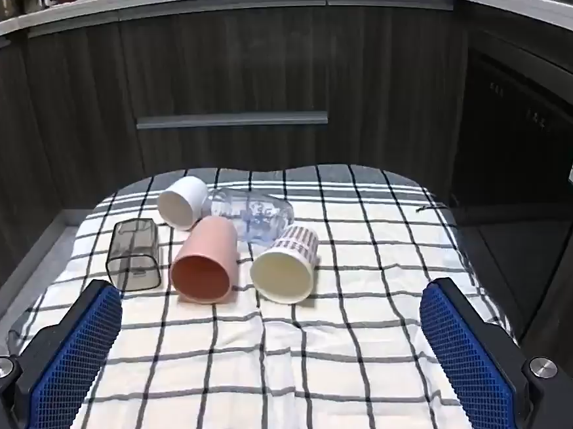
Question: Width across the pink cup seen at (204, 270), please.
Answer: about 7.4 centimetres

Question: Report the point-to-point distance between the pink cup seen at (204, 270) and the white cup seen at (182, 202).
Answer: about 14.6 centimetres

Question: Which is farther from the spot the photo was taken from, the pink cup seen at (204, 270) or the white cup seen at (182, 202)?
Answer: the white cup

